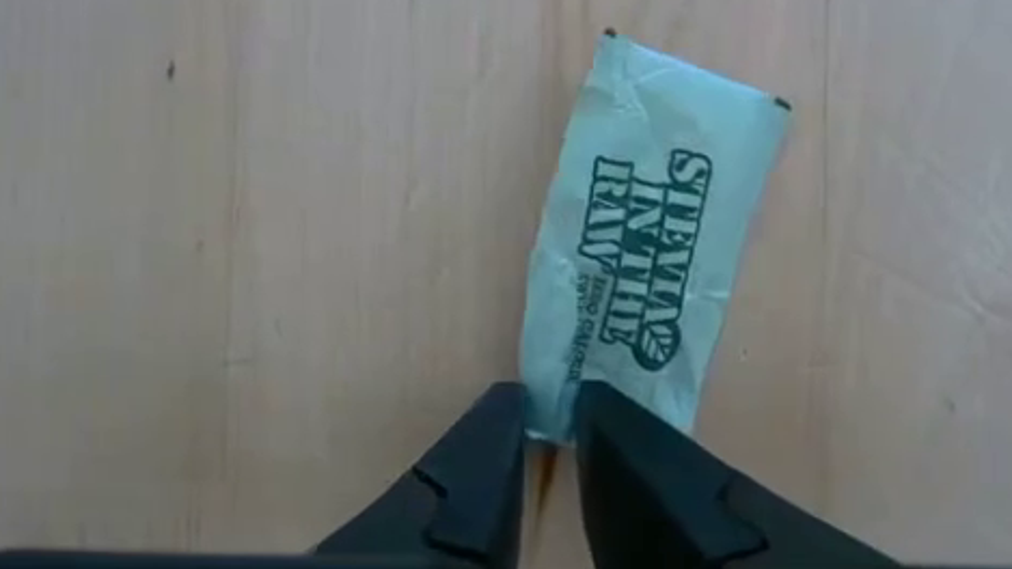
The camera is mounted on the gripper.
How much length does the pale green packet at (674, 132) have? Reply in plain English.
The estimated length of the pale green packet at (674, 132) is 44 millimeters.
Give me the width of the pale green packet at (674, 132), please. Reply in plain English.
A gripper closing on the pale green packet at (674, 132) needs an opening of about 28 millimeters.
What's the camera depth reading for the pale green packet at (674, 132)? Reply in plain English.
From where the picture was taken, the pale green packet at (674, 132) is about 94 millimeters away.
